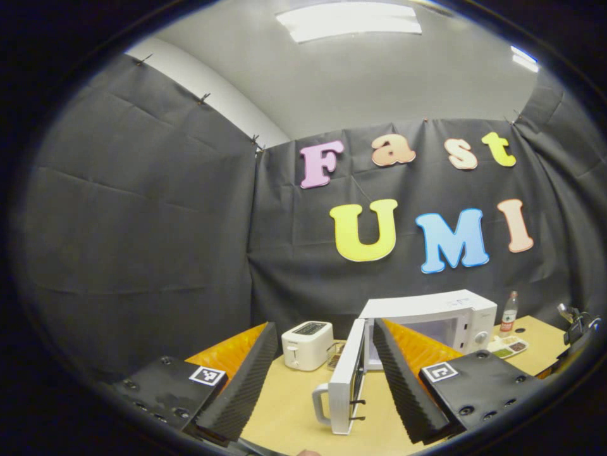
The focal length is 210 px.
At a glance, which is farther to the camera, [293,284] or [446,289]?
[293,284]

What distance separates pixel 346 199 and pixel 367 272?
0.449 meters

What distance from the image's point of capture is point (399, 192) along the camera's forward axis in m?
0.962

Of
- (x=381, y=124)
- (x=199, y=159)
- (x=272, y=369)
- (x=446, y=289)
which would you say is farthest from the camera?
(x=381, y=124)

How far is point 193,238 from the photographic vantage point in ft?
2.834

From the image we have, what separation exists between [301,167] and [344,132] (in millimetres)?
413

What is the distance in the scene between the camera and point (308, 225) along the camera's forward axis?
3.589 feet

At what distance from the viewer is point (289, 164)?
1.306 meters

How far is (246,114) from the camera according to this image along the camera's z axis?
6.715 ft

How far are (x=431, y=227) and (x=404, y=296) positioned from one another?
1.331ft

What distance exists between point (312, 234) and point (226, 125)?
1.048 m

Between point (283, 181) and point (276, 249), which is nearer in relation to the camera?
point (276, 249)

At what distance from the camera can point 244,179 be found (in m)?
1.263

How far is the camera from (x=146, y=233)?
657 millimetres

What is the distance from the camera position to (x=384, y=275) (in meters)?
0.879

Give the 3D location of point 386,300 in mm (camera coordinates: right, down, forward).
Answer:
(329, 334, 720)

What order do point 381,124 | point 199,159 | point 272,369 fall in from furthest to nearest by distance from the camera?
1. point 381,124
2. point 199,159
3. point 272,369

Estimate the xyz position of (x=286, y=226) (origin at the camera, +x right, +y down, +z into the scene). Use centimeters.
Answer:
(-9.5, -1.0, 113.7)

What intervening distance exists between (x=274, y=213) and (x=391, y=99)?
7.110 feet

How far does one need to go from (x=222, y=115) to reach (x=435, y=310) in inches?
66.31

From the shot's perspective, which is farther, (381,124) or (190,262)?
(381,124)

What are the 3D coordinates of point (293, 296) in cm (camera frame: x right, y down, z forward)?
(-5.6, 40.2, 99.2)

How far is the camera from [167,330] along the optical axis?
600mm
